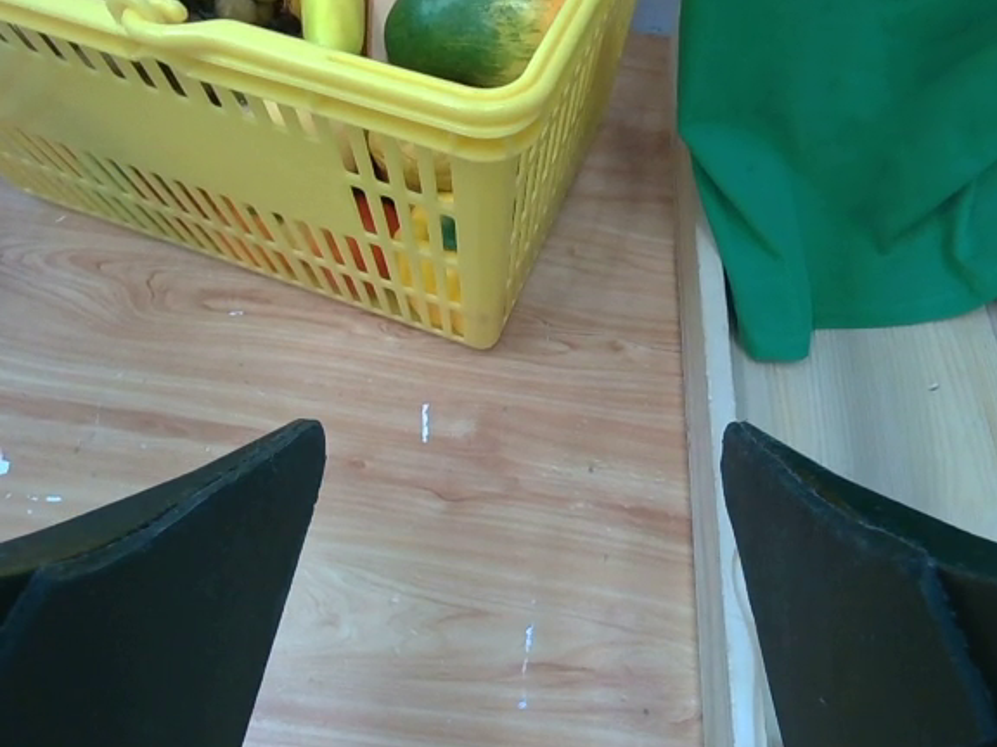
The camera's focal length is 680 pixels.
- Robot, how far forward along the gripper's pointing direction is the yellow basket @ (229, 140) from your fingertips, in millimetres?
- 194 millimeters
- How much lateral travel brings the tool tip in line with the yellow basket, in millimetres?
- 142 millimeters to the left
